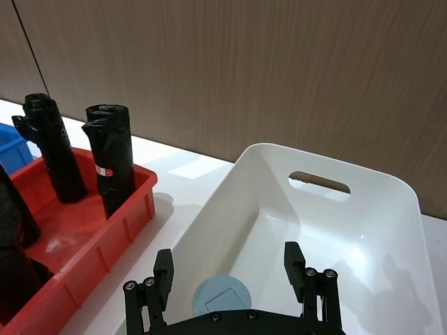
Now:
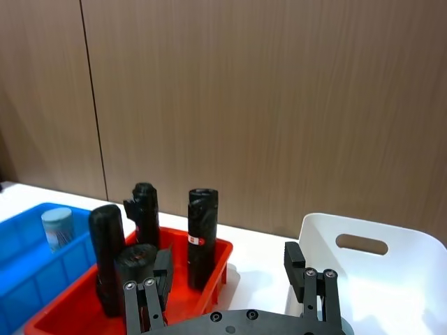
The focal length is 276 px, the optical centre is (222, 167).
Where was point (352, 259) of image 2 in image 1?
[306, 201]
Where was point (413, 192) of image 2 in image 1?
[405, 121]
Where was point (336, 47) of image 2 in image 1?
out of view
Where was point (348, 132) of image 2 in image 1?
[328, 30]
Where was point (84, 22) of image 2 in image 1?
out of view
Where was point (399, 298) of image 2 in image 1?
[353, 249]
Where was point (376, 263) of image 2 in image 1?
[334, 208]
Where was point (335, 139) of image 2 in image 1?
[309, 41]
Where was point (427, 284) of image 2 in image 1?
[386, 239]
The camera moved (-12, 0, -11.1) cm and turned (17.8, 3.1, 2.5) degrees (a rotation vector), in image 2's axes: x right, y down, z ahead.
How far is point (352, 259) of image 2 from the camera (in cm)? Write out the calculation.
In image 1: (306, 201)
Lens distortion: small
Corrected for the turn = (306, 201) rotated by (-17.8, -3.1, -2.5) degrees = (300, 289)
Shift in x = 300 - 352 = -52 px
Pixels from centre = 300 - 222 = 78 px
Depth = (focal length × move right - pixels from centre × move ahead) / shift = (276 × (-12) - 78 × (-11.1)) / (-52) = (-3312 - (-865.8)) / (-52) = -2446.2 / (-52) = 47.0 cm
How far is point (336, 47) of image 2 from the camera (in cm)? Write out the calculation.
In image 1: out of view, so can't triangulate
Estimated depth ≈ 45.4 cm
